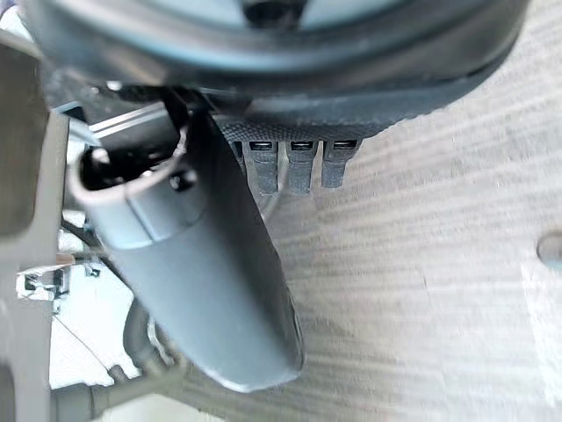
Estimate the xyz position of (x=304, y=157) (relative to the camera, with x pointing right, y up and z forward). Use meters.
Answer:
(0.011, 0.030, 0.141)

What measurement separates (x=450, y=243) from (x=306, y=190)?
0.515 m

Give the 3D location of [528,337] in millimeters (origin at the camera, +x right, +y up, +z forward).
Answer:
(446, -225, 471)

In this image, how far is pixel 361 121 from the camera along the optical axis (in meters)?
0.070

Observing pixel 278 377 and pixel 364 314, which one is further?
pixel 364 314

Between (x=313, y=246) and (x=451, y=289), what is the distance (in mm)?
351

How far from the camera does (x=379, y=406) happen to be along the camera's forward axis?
2.032 feet

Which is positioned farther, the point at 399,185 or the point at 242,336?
the point at 399,185

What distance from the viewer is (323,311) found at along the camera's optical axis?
0.731m

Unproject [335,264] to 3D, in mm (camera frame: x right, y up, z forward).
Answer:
(139, -138, 723)

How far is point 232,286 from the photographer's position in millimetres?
60

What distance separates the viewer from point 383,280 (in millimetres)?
640

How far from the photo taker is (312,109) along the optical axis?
63mm

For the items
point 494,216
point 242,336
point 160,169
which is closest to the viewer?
point 160,169

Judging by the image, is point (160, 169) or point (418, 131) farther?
point (418, 131)

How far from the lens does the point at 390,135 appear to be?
0.660 metres

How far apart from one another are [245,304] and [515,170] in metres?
0.643

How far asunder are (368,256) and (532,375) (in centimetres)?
36.4

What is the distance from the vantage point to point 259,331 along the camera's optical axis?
69 millimetres

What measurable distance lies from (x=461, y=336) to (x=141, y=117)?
67.7 cm

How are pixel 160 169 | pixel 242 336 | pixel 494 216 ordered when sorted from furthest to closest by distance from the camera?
pixel 494 216, pixel 242 336, pixel 160 169

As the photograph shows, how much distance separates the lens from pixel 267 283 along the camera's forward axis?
0.070 m

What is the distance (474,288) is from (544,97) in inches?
15.28
